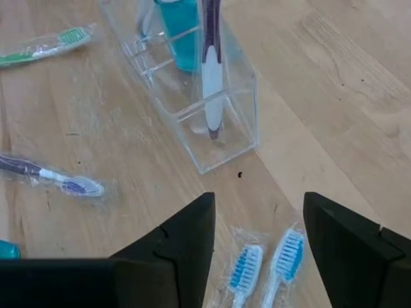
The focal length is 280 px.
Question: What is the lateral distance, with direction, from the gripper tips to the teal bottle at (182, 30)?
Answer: left: 5.2 cm

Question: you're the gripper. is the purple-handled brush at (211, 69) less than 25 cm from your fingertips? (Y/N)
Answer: Y

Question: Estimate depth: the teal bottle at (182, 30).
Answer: ~22.2 cm

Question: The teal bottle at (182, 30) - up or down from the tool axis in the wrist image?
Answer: up

